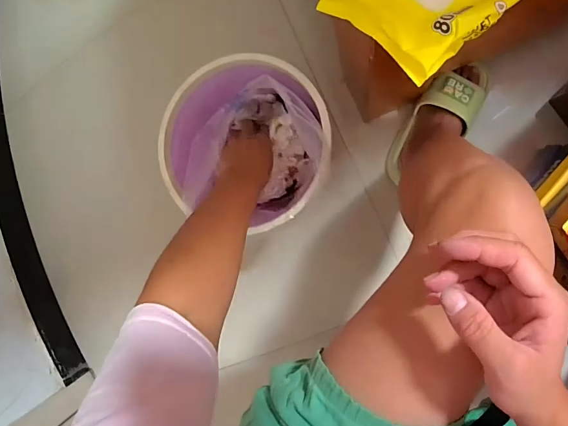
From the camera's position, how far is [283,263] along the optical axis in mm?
768

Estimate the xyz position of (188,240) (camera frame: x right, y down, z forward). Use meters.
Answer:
(-0.089, 0.026, 0.361)

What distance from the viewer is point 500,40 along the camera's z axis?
58.3 cm

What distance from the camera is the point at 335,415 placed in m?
0.294

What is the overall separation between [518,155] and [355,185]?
311mm

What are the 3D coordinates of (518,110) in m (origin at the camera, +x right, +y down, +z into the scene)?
(0.637, -0.280, 0.929)

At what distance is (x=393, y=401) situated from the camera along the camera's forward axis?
10.49 inches

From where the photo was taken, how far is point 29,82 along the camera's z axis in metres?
0.827

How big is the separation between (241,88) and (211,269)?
24.5 centimetres

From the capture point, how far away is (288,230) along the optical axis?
0.756 metres

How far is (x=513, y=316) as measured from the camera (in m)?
0.209

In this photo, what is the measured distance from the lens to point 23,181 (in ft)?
2.849

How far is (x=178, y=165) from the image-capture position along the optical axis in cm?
51.9

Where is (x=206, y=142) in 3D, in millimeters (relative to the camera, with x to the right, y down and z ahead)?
(-101, -89, 499)
